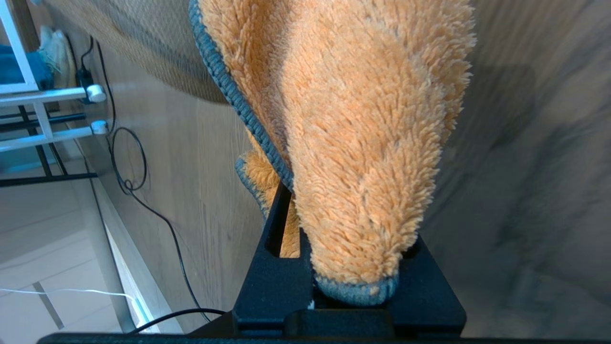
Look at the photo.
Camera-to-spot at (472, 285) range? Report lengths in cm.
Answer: Depth: 20.3 cm.
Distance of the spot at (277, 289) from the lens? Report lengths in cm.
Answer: Approximately 7.0 cm.
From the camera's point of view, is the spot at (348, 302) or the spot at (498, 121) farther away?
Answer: Looks like the spot at (498, 121).
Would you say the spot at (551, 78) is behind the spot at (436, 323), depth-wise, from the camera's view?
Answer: yes
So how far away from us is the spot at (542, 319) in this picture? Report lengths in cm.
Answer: Somewhere near 17.4 cm.
